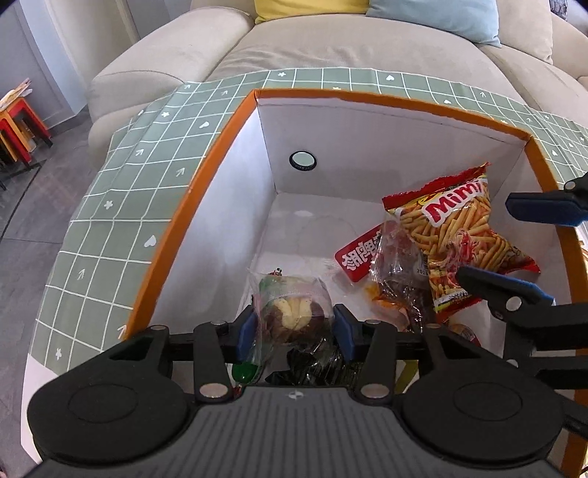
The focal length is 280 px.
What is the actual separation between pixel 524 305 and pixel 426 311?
0.318 ft

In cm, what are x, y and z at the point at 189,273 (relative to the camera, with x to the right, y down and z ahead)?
(-5.4, 1.4, 13.3)

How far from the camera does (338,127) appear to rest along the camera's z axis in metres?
0.19

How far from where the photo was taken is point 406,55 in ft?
1.40

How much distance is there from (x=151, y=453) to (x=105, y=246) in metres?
0.30

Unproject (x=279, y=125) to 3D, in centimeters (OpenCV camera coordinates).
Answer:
(-1.2, -9.1, 19.6)

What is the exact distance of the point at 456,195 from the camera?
0.15 meters

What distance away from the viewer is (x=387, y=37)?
1.566 feet

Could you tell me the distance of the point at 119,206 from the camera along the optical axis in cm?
29.0

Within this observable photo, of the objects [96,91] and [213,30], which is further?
[213,30]

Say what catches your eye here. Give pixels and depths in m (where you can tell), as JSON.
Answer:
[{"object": "box", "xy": [206, 177], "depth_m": 0.137}, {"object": "beige sofa", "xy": [330, 43], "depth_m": 0.466}, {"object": "clear candy packet", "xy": [395, 257]}, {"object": "cookie pack", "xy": [294, 307], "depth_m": 0.138}, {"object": "green grid cloth", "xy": [110, 206], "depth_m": 0.293}]

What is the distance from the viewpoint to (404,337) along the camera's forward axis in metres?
0.09

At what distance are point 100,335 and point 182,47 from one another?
0.62m

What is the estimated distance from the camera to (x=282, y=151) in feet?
0.72

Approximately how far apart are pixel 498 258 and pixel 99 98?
2.489 feet

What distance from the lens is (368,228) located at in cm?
23.8

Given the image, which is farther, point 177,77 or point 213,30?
point 213,30

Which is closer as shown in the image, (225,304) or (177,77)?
(225,304)
